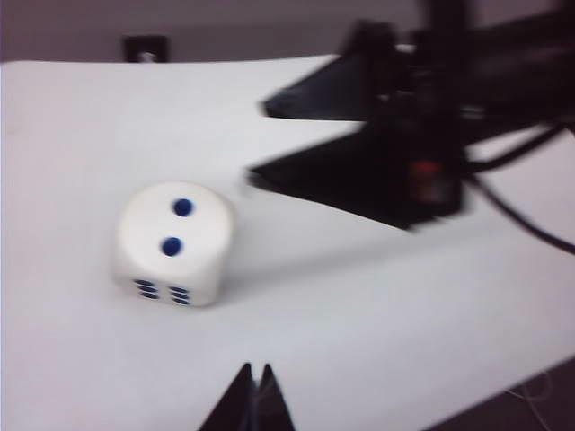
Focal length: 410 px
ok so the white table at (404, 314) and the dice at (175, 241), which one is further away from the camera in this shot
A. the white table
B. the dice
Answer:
A
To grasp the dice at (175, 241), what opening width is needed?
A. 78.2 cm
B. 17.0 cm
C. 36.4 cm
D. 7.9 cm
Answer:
D
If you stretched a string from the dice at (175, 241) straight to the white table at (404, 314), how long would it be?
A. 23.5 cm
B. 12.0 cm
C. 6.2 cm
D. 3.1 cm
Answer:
A
